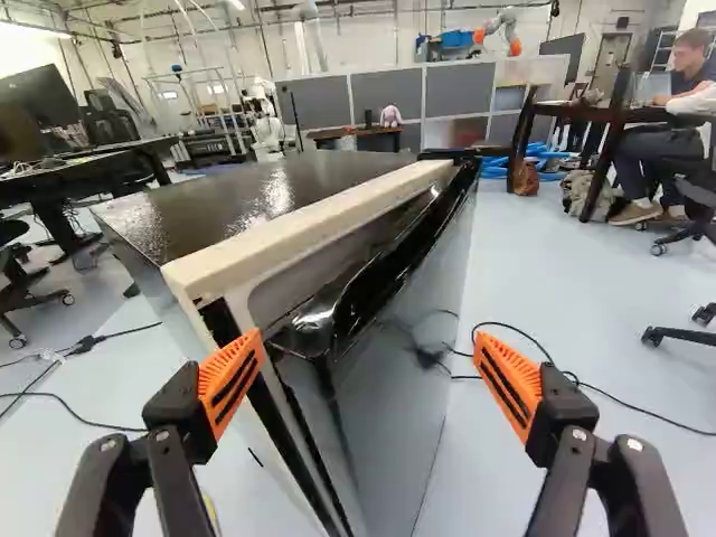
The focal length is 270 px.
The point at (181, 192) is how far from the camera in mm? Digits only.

398

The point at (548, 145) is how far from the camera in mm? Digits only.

3489

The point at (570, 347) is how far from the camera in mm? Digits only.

1097

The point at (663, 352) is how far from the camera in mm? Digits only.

1029

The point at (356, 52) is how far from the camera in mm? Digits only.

6582

